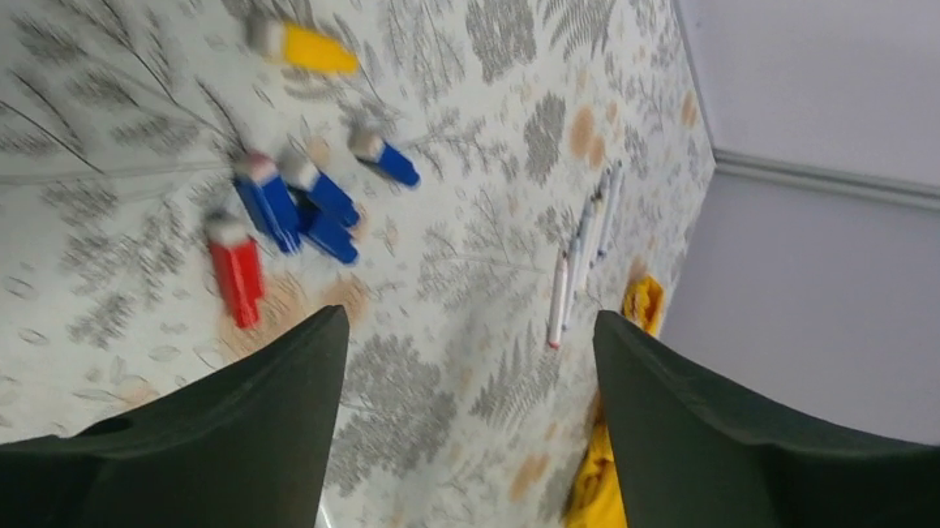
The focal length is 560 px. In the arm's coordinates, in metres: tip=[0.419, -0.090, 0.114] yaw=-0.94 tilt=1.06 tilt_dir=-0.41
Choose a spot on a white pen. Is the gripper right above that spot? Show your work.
White pen: at (557, 314)
Spot straight below the gripper: (250, 242)
Offset right in the image ≈ 0.268 m
Offset up in the image ≈ -0.161 m
Image right, in the arm's axes = (cos(yaw), sin(yaw)) = (cos(-0.94), sin(-0.94)) = (0.590, -0.808)
Image up, in the arm's axes = (-sin(yaw), cos(yaw)) = (0.808, 0.590)
Move = offset right × image right + offset up × image up = 0.268 × (0.590, -0.808) + (-0.161) × (0.808, 0.590) = (0.028, -0.312) m
New position = tip + move = (0.419, -0.090) + (0.028, -0.312) = (0.447, -0.402) m
Length of the move = √(0.028² + (-0.312)²) = 0.313 m
Lined up (within 0.02 m)? 0.313 ≥ 0.02, so no
